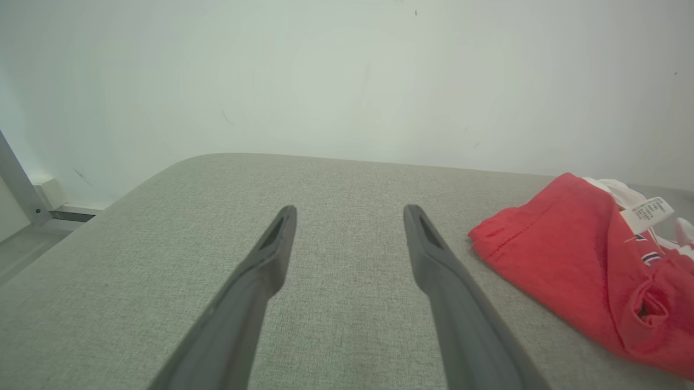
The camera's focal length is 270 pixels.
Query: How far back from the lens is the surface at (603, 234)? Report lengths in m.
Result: Roughly 0.219 m.
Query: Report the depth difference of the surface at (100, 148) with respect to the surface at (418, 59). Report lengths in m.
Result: Roughly 0.133 m.
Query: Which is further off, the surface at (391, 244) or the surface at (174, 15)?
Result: The surface at (174, 15).
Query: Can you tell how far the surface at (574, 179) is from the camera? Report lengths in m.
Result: Roughly 0.256 m.
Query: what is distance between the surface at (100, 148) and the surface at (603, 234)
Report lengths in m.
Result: Roughly 0.999 m.
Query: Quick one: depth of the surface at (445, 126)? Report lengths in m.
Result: Roughly 0.605 m.
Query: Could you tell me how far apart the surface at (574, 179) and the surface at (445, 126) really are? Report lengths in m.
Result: Roughly 0.375 m.
